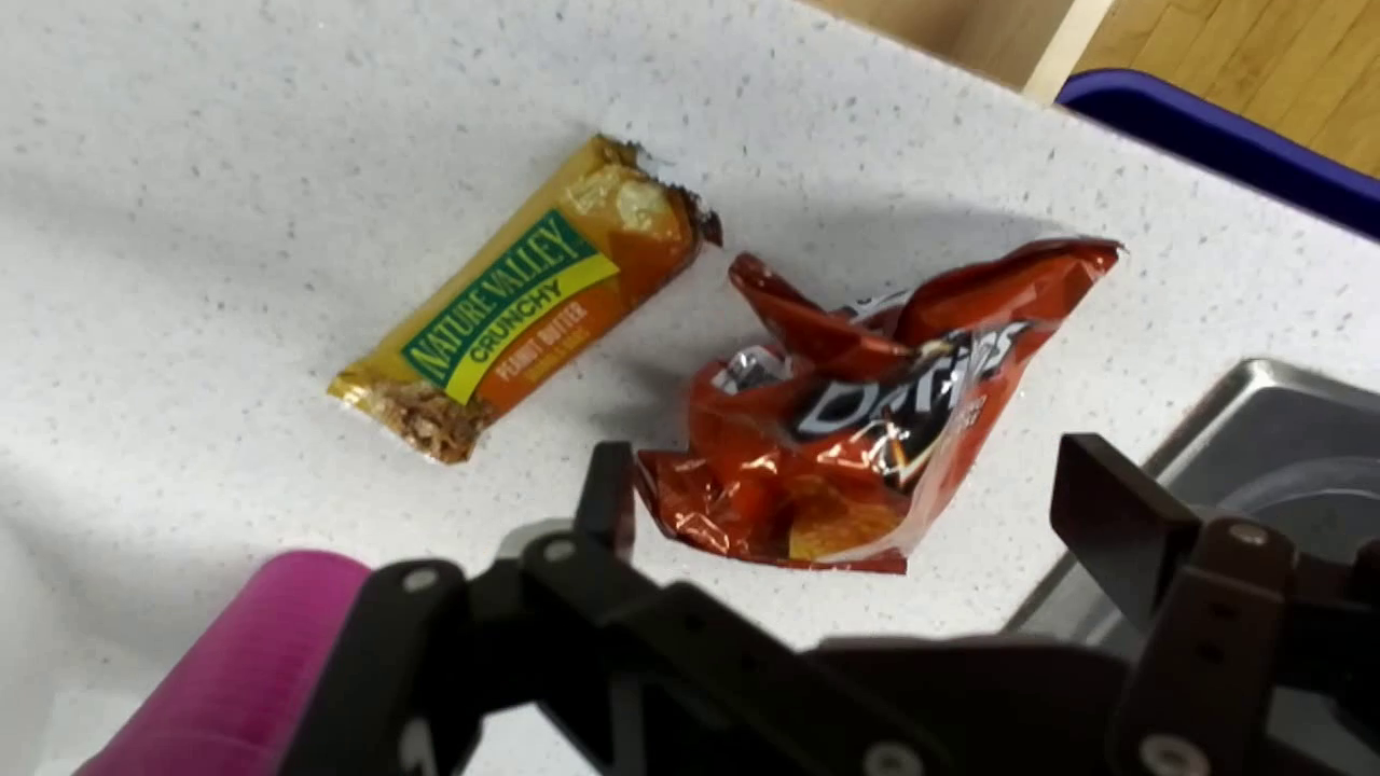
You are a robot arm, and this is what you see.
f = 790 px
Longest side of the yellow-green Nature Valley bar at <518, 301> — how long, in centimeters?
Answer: about 11.3 cm
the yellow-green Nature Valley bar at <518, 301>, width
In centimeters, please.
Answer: about 4.1 cm
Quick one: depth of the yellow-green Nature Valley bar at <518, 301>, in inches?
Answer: about 8.9 in
